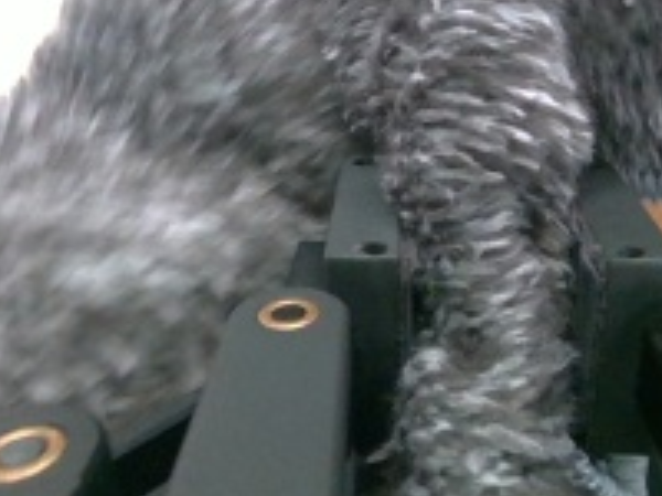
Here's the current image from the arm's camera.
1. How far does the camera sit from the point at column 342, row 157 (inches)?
4.7
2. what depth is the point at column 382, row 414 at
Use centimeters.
8.8
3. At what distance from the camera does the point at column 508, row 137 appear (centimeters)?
8.7
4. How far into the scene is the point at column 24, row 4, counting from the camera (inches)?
13.7
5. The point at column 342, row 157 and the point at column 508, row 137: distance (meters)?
0.038
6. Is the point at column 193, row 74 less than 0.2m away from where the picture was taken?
yep
